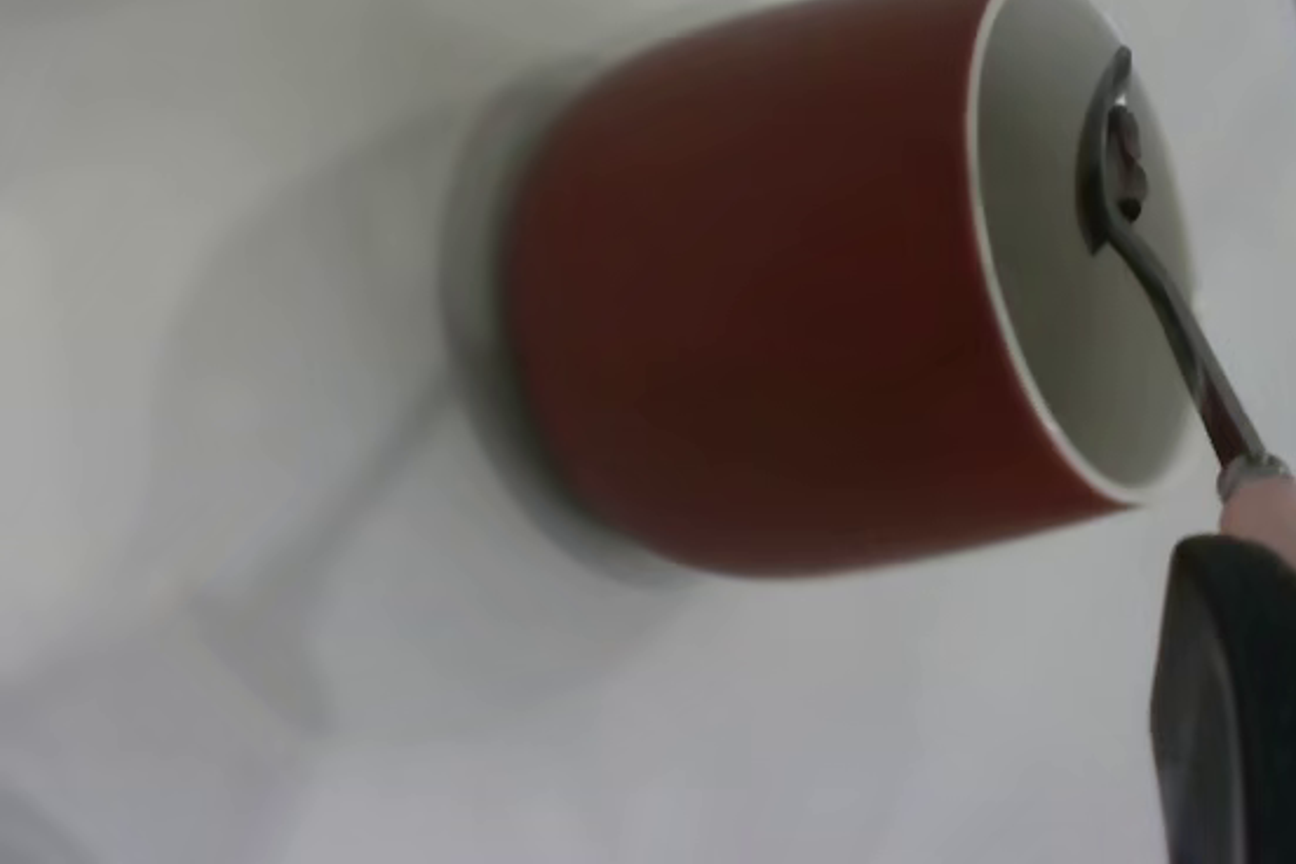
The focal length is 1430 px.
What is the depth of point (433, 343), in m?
0.220
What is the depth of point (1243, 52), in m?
0.591
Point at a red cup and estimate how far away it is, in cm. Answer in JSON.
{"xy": [822, 334], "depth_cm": 18.9}
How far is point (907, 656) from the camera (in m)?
0.316
